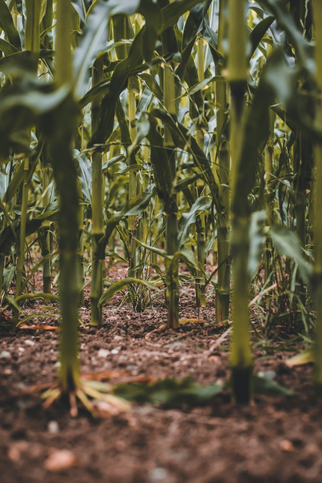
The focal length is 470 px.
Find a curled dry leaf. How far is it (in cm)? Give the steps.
Pixel: (39, 327)
Opposite edges: (18, 326), (60, 328)
Span in the image = sqrt((60 - 18)^2 + (328 - 326)^2) = 42 px
Actual span: about 8.1 cm
Depth = focal length * actual span / span in the image = 470 * 8.1 / 42 = 90.6 cm
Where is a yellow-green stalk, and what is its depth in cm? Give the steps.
Pixel: (96, 206)
Opposite edges: (96, 324), (98, 60)
Span in the image = sqrt((98 - 96)^2 + (324 - 60)^2) = 264 px
Actual span: about 49.8 cm
Depth = focal length * actual span / span in the image = 470 * 49.8 / 264 = 88.7 cm
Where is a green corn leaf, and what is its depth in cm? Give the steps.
Pixel: (168, 392)
Opposite edges: (113, 390), (219, 392)
Span in the image = sqrt((219 - 113)^2 + (392 - 390)^2) = 106 px
Actual span: about 13.7 cm
Depth = focal length * actual span / span in the image = 470 * 13.7 / 106 = 60.7 cm
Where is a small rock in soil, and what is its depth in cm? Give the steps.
Pixel: (60, 460)
Opposite edges: (43, 465), (75, 456)
Span in the image = sqrt((75 - 43)^2 + (465 - 456)^2) = 33 px
Actual span: about 3.6 cm
Depth = focal length * actual span / span in the image = 470 * 3.6 / 33 = 51.3 cm
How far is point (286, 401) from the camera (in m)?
0.606
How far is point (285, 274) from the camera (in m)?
0.844
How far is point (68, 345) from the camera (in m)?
0.591
